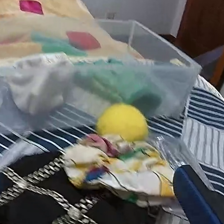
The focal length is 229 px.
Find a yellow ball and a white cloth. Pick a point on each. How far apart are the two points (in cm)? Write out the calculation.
Yellow ball: pixel (122, 119), depth ~ 20.5 cm
White cloth: pixel (39, 85), depth ~ 19.0 cm
Difference in the image plane ~ 7.8 cm
Depth difference = 20.5 - 19.0 = 1.5 cm
Straight-line distance = sqrt(difference in the image plane**2 + depth difference**2) = sqrt(7.8**2 + 1.5**2) = 7.9 cm
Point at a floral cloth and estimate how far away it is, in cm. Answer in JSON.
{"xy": [120, 169], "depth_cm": 14.1}
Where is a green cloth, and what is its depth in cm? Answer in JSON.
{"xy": [113, 84], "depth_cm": 21.4}
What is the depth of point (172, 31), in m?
2.287
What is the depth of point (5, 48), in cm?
32.7
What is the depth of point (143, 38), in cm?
33.0
